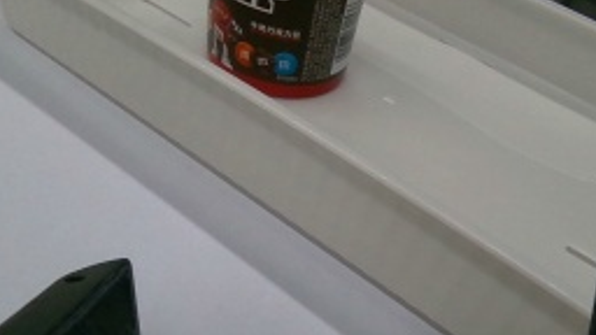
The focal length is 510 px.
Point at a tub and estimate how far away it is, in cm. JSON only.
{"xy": [287, 26], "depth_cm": 19.5}
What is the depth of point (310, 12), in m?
0.192
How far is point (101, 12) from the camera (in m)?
0.168
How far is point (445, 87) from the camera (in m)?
0.260
